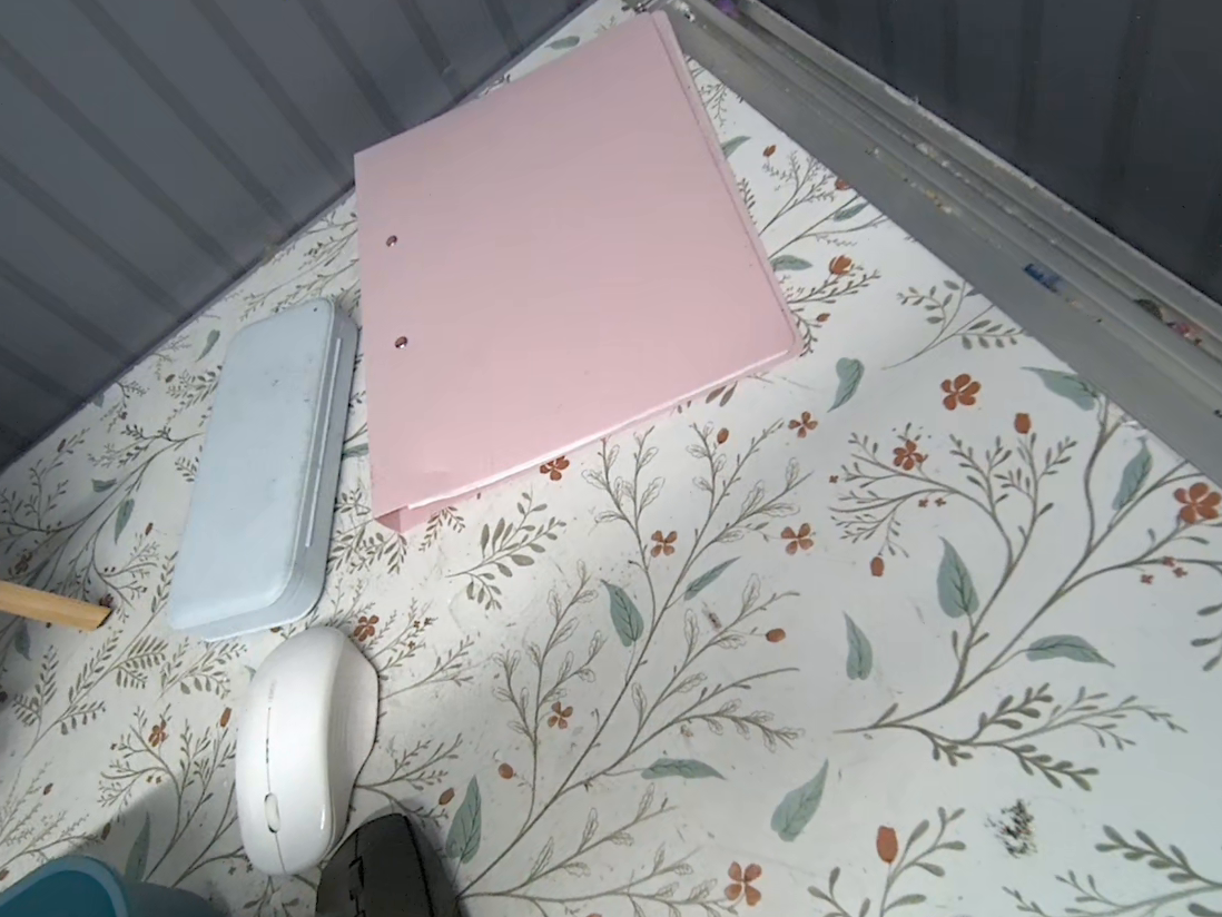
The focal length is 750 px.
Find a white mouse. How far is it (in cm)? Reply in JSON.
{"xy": [306, 733], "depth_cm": 35.1}
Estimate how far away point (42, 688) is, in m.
0.476
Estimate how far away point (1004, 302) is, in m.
0.344
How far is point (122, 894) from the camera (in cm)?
30.3
